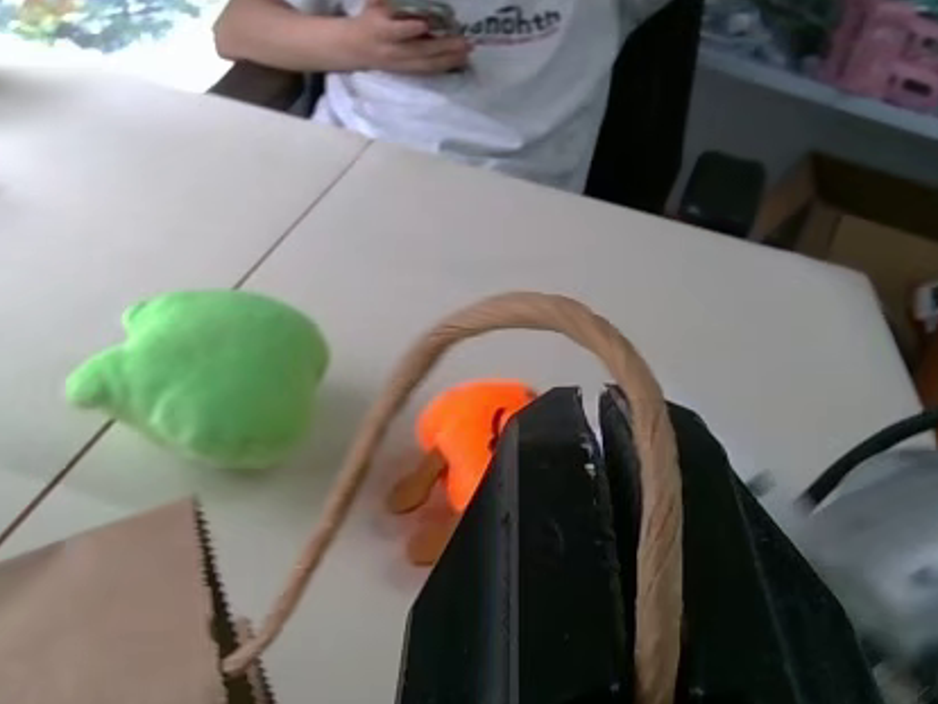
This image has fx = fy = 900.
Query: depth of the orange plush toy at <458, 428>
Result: 13.5in.
